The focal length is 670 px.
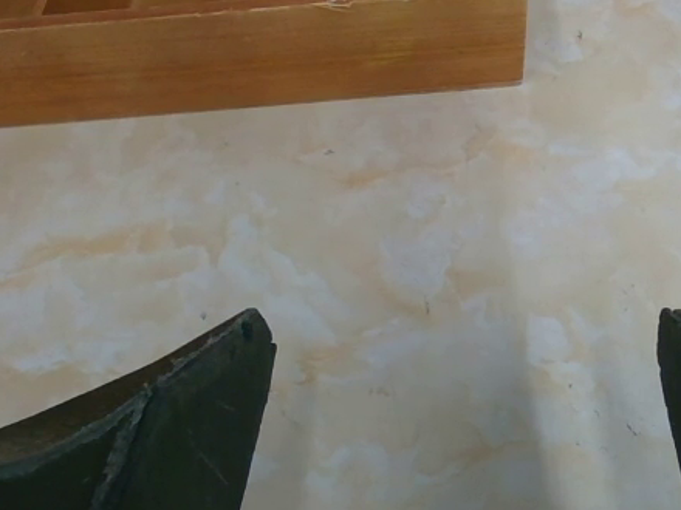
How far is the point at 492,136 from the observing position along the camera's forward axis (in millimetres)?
249

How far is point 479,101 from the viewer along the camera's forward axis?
26.0cm

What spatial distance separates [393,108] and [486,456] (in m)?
0.140

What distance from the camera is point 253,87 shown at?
0.270m

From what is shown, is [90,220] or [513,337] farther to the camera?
[90,220]

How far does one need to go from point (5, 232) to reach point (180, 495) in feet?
0.651

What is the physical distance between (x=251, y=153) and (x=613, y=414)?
0.539ft

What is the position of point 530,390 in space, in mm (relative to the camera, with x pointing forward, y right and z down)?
(199, 58, 41)

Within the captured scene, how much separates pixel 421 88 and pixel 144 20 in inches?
4.03

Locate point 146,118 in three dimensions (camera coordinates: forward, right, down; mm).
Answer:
(289, -77, -56)

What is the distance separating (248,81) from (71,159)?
0.077 metres

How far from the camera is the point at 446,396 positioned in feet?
0.668

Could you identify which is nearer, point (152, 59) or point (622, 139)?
point (622, 139)

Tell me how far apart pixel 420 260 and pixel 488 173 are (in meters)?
0.043

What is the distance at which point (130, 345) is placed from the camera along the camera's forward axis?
237 mm

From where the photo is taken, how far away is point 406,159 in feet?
0.827

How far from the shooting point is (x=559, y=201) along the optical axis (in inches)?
9.02

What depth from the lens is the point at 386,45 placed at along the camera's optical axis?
9.71 inches

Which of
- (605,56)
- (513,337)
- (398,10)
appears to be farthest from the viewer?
(605,56)

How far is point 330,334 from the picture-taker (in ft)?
0.731

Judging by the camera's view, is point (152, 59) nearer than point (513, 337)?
No

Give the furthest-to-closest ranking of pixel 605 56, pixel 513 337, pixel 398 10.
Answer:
1. pixel 605 56
2. pixel 398 10
3. pixel 513 337

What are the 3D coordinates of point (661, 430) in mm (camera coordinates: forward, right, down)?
(184, 94, 52)
